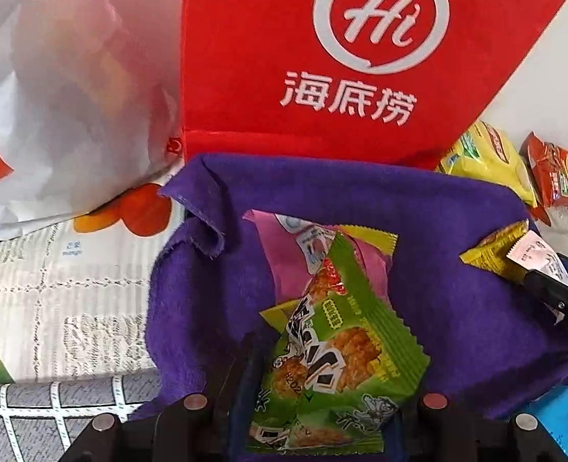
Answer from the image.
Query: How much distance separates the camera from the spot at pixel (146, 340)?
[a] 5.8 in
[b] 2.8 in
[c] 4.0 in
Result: a
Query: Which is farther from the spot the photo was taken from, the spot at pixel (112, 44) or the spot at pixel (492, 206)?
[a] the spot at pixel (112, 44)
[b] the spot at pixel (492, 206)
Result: b
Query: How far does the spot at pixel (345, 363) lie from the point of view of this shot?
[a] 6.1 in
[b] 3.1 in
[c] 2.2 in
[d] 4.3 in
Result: b
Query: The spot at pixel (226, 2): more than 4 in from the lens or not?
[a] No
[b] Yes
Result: b
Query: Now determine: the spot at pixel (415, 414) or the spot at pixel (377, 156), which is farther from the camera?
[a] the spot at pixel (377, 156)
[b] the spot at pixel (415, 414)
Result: a
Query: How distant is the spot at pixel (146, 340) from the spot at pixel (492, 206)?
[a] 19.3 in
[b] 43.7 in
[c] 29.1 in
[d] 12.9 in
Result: d
